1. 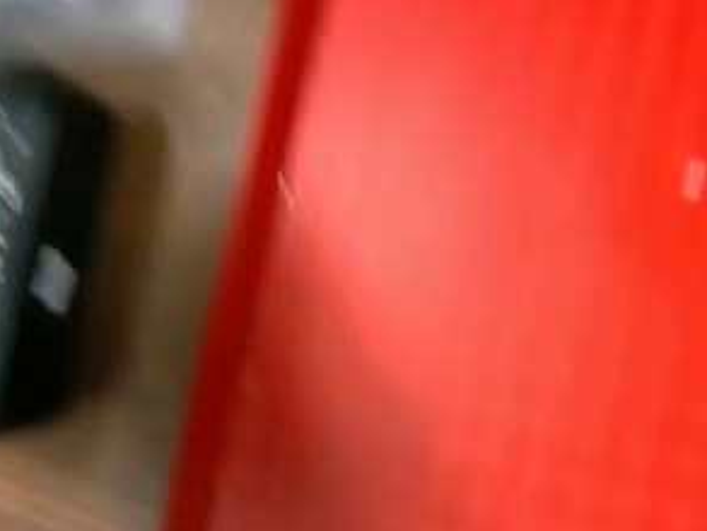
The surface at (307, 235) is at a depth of 34.0 centimetres.
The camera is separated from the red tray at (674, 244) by 25.6 centimetres.
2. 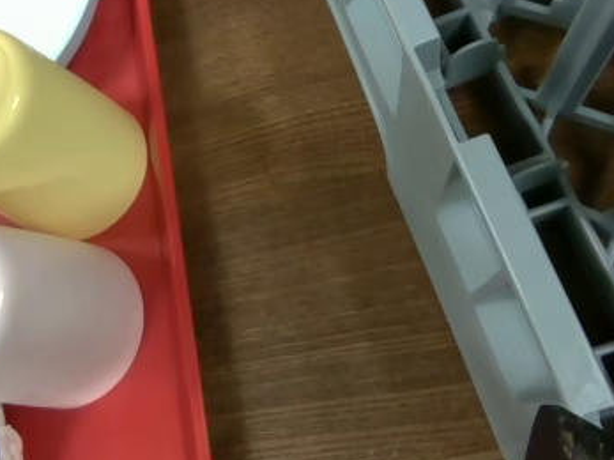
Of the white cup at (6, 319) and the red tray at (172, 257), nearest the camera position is the white cup.
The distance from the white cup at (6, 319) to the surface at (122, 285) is 6.7 centimetres.
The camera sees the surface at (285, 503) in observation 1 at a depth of 32.3 centimetres.
